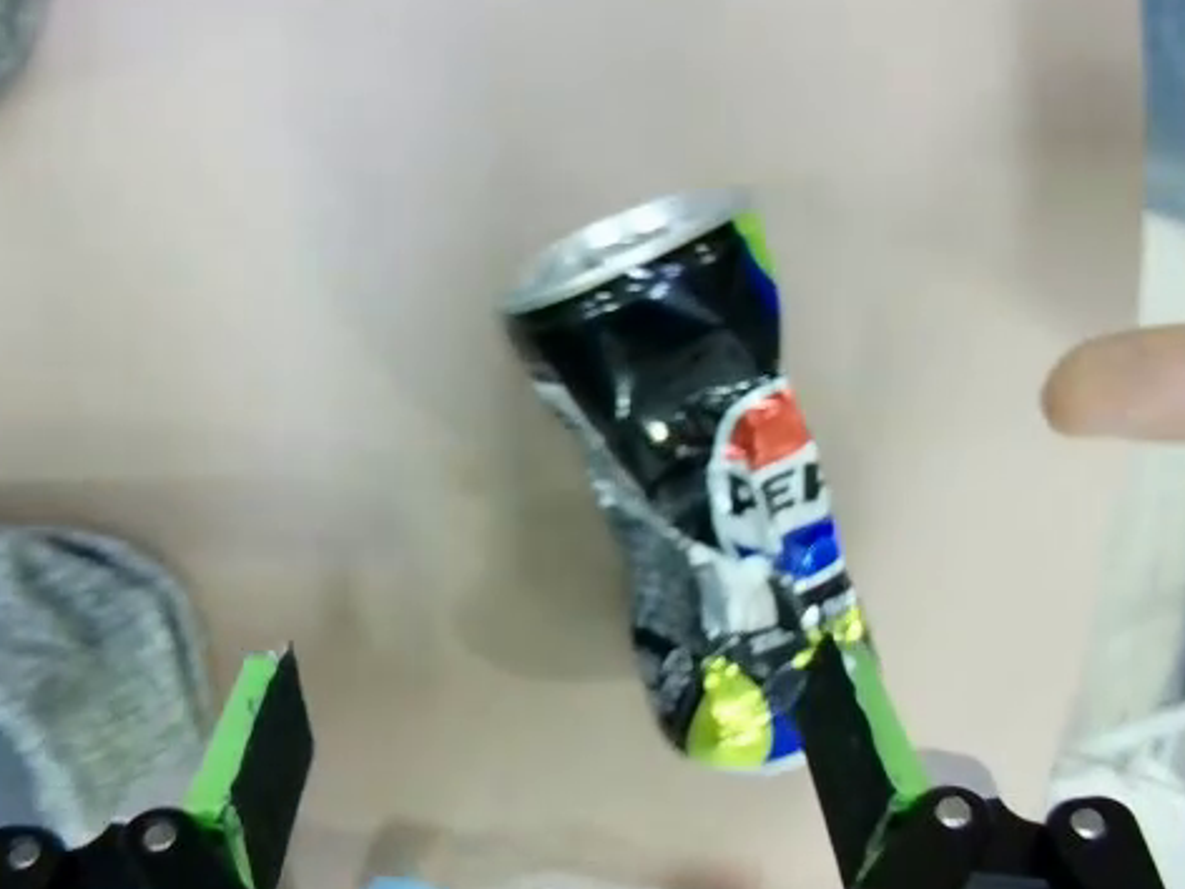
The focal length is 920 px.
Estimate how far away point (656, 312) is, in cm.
14.2
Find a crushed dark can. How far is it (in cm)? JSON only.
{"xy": [643, 320], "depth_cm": 14.3}
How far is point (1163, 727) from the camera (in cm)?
135.5
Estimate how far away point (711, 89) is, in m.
0.180
